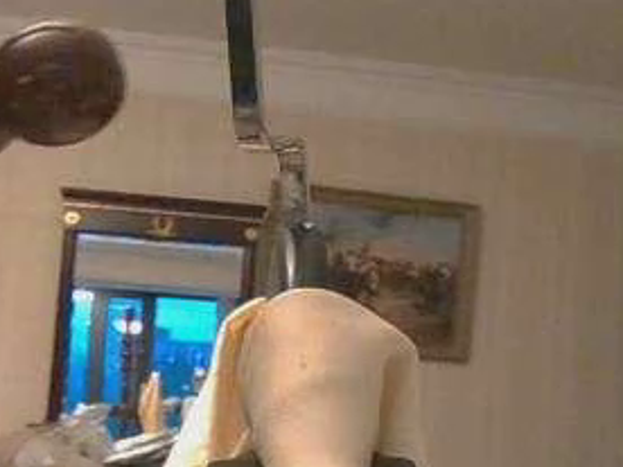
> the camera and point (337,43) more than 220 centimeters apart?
Yep.
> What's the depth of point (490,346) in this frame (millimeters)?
The camera is 3509 millimeters from point (490,346).
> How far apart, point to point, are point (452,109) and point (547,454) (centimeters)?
roughly 140.9 centimeters
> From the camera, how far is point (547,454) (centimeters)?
I'd estimate 349.3 centimeters.
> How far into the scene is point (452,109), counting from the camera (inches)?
Roughly 142.2 inches.
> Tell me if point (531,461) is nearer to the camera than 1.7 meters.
Nope.
